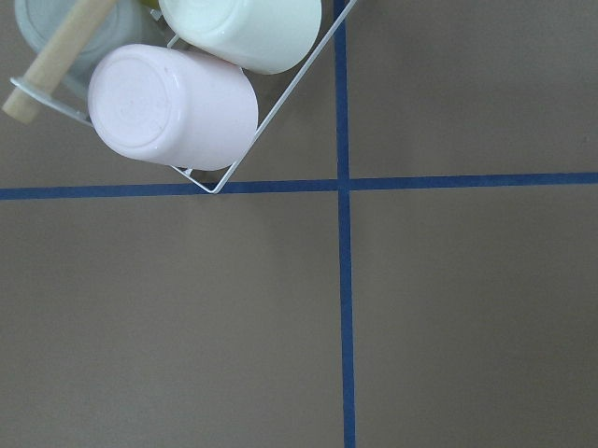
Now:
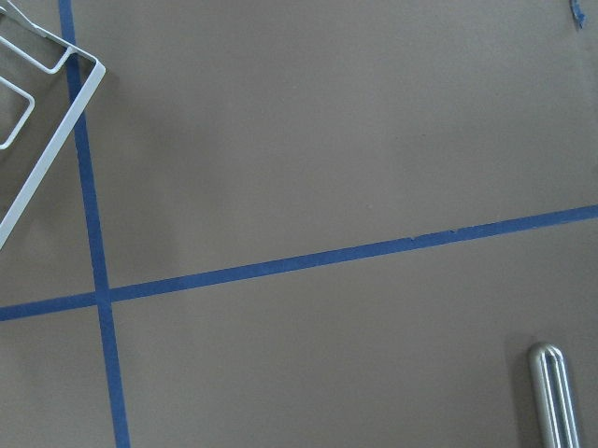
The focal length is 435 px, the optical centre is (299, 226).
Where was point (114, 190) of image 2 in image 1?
[363, 94]
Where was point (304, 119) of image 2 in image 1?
[540, 50]
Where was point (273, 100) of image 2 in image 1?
[515, 29]
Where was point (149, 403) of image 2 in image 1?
[371, 278]
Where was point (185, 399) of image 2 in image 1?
[402, 279]
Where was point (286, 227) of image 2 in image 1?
[509, 146]
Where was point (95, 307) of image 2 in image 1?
[336, 192]
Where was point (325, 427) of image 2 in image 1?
[516, 320]
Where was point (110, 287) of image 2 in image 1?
[350, 177]
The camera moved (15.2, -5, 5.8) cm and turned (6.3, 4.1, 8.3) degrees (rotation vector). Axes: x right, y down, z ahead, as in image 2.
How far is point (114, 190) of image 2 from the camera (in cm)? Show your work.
Same point in image 1: (363, 94)
Lens distortion: small
Without the rotation = (363, 94) rotated by (-6.3, -4.1, -8.3) degrees = (315, 140)
Shift in x = 315 - 114 = 201 px
Pixels from centre = 315 - 299 = 16 px
Depth = (focal length * move right - pixels from centre * move ahead) / shift = (435 * 15.2 - 16 * 5.8) / 201 = (6612 - 92.8) / 201 = 6519.2 / 201 = 32.4 cm
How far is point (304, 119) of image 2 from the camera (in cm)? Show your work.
Same point in image 1: (540, 50)
Lens distortion: small
Without the rotation = (540, 50) rotated by (-6.3, -4.1, -8.3) degrees = (470, 80)
Shift in x = 470 - 304 = 166 px
Pixels from centre = 470 - 299 = 171 px
Depth = (focal length * move right - pixels from centre * move ahead) / shift = (435 * 15.2 - 171 * 5.8) / 166 = (6612 - 991.8) / 166 = 5620.2 / 166 = 33.9 cm
